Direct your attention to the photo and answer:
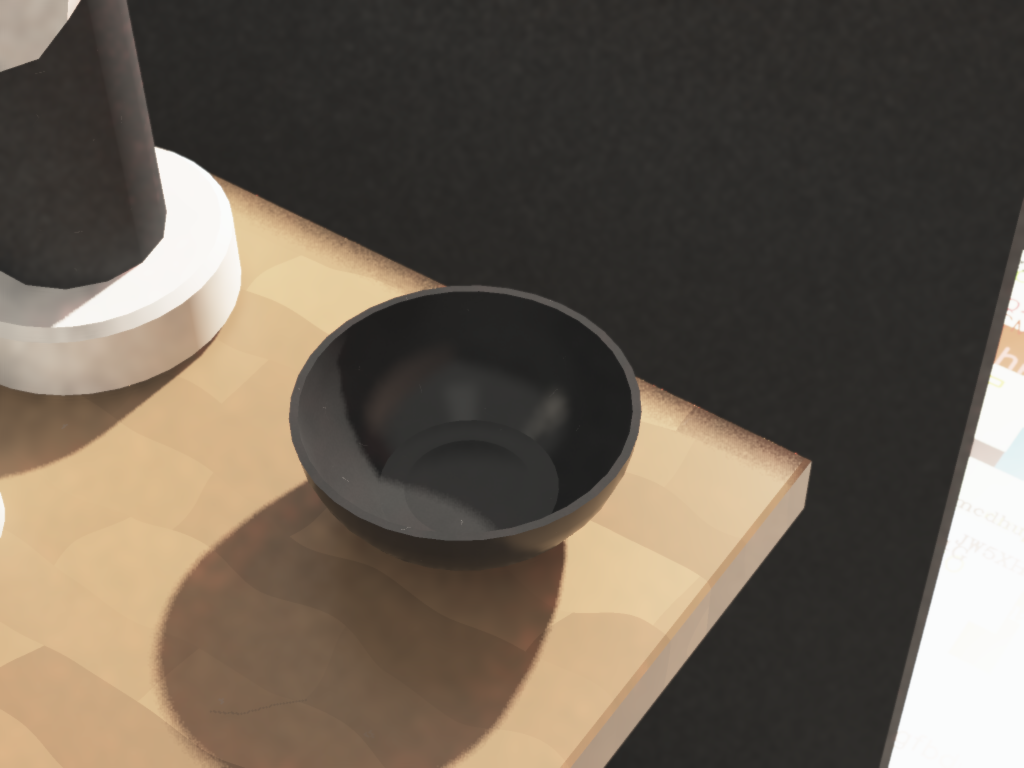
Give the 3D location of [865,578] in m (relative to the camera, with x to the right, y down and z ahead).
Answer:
(0.181, 0.100, 0.908)

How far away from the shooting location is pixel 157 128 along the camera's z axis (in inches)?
41.17

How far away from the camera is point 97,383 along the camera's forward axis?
65.7 cm

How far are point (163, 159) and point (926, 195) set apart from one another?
31.2 centimetres

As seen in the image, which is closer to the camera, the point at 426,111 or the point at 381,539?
the point at 381,539

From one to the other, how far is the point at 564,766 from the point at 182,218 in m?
0.267

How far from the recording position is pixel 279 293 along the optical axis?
0.704 metres

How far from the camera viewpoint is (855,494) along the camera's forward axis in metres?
0.873

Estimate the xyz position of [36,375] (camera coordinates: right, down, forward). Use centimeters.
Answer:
(-17.5, -0.3, 65.3)

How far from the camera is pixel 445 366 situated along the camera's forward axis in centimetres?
64.7

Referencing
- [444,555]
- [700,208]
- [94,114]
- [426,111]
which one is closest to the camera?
[444,555]

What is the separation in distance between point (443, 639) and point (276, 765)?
2.74 inches

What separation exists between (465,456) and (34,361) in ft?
0.532

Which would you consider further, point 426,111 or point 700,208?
point 426,111

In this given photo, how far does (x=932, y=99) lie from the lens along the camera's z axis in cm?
70.3

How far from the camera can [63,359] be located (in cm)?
64.7

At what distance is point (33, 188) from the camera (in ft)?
2.037

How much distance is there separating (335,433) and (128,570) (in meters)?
0.085

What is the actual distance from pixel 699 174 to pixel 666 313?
94 mm

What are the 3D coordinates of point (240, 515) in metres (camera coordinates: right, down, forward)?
(-0.095, 0.046, 0.623)

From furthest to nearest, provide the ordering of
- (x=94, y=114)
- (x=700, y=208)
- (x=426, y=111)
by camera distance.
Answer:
(x=426, y=111) > (x=700, y=208) > (x=94, y=114)

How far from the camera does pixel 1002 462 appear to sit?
4.725 feet

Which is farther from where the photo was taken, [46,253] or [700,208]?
[700,208]
